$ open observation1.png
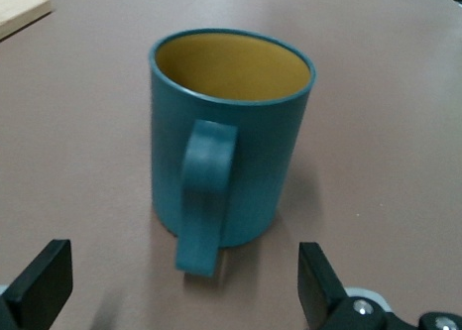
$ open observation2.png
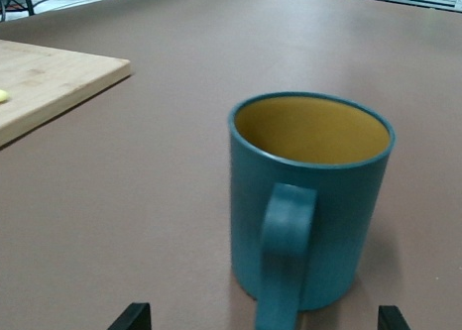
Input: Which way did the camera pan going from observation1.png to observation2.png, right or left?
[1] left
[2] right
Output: [1] left
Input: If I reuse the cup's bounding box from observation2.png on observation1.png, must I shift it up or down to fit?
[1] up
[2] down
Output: [1] up
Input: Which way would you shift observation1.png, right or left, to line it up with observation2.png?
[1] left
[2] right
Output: [2] right
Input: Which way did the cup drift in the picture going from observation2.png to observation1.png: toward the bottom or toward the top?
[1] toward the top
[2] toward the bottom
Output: [1] toward the top
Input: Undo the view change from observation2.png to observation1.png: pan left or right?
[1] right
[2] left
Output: [2] left
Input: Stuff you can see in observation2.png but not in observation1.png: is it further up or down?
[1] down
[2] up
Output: [2] up
